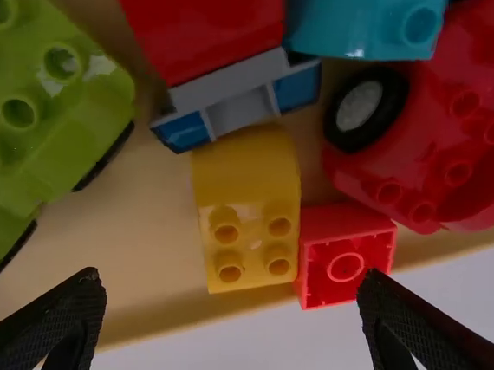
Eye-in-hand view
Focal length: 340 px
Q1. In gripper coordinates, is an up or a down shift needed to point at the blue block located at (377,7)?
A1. Up.

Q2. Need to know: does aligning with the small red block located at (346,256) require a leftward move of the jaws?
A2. No.

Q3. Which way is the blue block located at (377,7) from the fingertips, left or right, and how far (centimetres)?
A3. 3.2 cm right.

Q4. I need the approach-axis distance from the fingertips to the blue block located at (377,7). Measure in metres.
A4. 0.010 m.

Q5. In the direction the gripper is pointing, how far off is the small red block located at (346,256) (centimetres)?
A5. 2.0 cm.

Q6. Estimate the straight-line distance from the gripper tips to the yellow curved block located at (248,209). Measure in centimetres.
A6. 2.3 cm.

